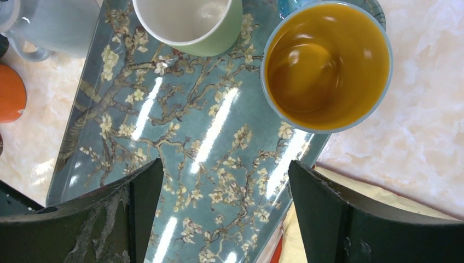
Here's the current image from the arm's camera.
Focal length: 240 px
Q1. Distance the end effector must still advance to come level with the orange mug near (12, 85) in metres? Answer in JSON.
A1. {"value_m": 0.185}

Q2. How far do I shift left or right to line up with the floral tray near (169, 105) in metres? Answer in JSON. Use signs: + is right.
A2. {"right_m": -0.075}

Q3. Please say whether the orange mug near (12, 85) lies to the right of the robot's hand. Answer in JSON.
A3. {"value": false}

